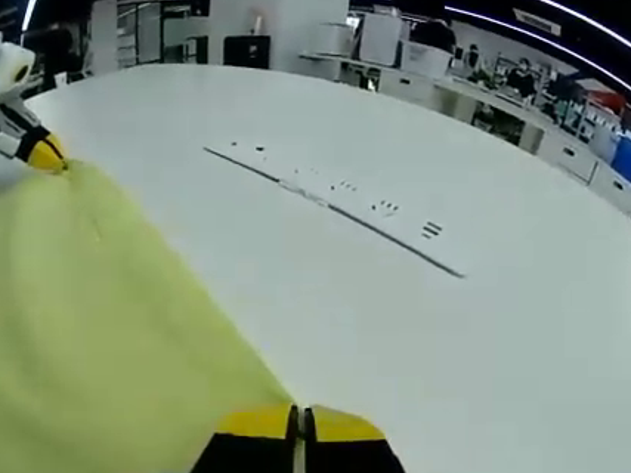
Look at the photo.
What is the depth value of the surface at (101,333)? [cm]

Approximately 12.4cm

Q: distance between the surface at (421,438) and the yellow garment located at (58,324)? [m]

Approximately 0.189m

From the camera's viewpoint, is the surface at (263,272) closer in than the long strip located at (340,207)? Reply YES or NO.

YES

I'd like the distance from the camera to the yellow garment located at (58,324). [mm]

Approximately 120mm

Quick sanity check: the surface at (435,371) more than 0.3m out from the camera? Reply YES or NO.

NO

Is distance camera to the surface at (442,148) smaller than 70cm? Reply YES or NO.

YES

